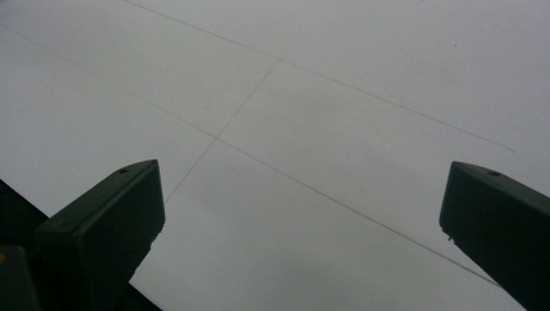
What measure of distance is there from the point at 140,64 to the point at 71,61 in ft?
0.232

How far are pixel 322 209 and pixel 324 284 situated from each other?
4.5cm

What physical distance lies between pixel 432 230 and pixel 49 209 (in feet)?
0.847

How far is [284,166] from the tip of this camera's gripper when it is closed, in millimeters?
89

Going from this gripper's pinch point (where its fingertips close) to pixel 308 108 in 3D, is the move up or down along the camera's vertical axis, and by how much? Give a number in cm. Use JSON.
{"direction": "up", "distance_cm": 4.4}

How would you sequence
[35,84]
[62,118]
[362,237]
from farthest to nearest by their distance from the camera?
1. [35,84]
2. [62,118]
3. [362,237]

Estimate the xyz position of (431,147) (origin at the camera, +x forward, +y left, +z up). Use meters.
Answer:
(0.201, -0.112, 0.006)

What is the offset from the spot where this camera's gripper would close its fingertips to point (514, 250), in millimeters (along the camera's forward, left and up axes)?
(-44, -50, -17)

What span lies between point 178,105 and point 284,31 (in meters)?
0.122

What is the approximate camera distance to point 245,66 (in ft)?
0.817

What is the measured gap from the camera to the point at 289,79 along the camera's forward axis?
0.239 metres

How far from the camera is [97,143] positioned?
0.222m

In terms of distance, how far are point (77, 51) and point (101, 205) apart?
28.6 centimetres

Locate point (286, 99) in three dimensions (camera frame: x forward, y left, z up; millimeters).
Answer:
(229, -9, 46)

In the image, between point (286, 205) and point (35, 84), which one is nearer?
point (286, 205)

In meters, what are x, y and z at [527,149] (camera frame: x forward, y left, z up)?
(0.194, -0.175, 0.004)

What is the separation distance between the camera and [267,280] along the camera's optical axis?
0.168 meters

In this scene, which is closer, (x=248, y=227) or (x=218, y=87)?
(x=248, y=227)

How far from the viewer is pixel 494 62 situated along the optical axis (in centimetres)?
23.2

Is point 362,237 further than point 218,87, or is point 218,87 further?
point 218,87

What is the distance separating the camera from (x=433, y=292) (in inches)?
6.23

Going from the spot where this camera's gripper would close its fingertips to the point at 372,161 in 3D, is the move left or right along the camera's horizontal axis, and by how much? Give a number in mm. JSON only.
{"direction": "right", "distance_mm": 60}

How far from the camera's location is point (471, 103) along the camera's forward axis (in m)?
0.215

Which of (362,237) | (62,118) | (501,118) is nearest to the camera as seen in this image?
(362,237)

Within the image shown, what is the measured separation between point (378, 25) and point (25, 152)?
321 millimetres

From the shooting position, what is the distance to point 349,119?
0.216 m

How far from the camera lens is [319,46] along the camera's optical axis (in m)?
0.255
